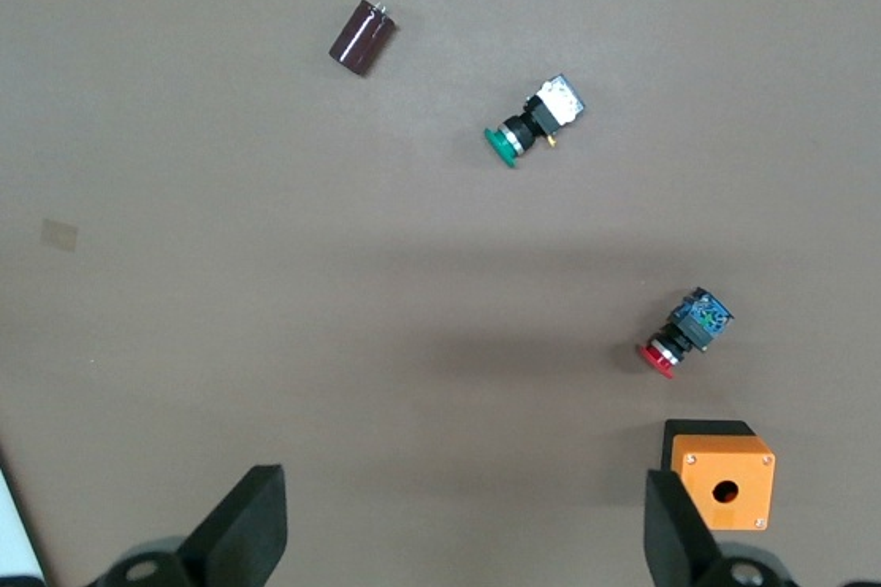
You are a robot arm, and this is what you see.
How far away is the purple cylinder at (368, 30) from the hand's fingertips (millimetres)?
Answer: approximately 404 mm
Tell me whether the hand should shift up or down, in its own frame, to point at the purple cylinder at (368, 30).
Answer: up
